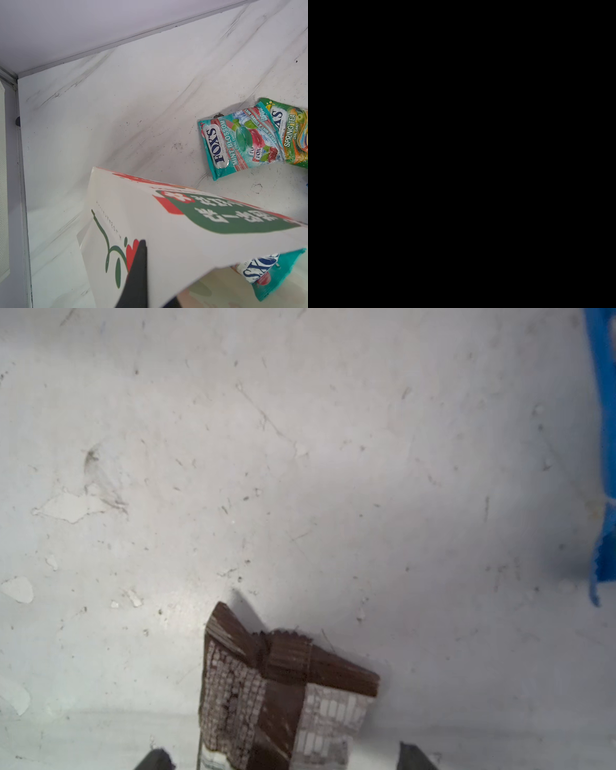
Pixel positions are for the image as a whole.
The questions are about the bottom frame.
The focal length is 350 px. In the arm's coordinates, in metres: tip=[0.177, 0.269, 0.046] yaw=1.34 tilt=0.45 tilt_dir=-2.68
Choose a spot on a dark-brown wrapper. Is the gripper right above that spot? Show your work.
Dark-brown wrapper: at (261, 737)
Where the gripper would land: (285, 742)
Offset right in the picture ≈ -0.008 m
Offset up in the picture ≈ 0.001 m
Picture right, in the arm's axes = (cos(yaw), sin(yaw)) = (cos(1.34), sin(1.34)) = (0.229, 0.973)
Picture up, in the arm's axes = (-sin(yaw), cos(yaw)) = (-0.973, 0.229)
Move = offset right × picture right + offset up × picture up = -0.008 × (0.229, 0.973) + 0.001 × (-0.973, 0.229) = (-0.003, -0.008) m
New position = tip + move = (0.177, 0.269) + (-0.003, -0.008) = (0.174, 0.261) m
Distance to move = √((-0.003)² + (-0.008)²) = 0.009 m
Lined up (within 0.02 m)? 0.009 < 0.02, so yes
